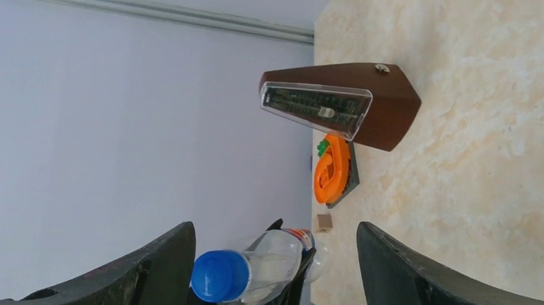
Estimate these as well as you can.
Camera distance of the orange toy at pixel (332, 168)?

The depth of the orange toy at pixel (332, 168) is 0.659 m.

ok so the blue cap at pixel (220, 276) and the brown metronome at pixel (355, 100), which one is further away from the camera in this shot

As for the blue cap at pixel (220, 276) and the brown metronome at pixel (355, 100), the farther away is the brown metronome.

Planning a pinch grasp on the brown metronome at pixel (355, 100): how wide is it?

The true width of the brown metronome at pixel (355, 100) is 0.099 m.

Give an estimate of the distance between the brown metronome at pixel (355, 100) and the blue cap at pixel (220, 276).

Going straight from the brown metronome at pixel (355, 100) to the blue cap at pixel (220, 276) covers 0.315 m.

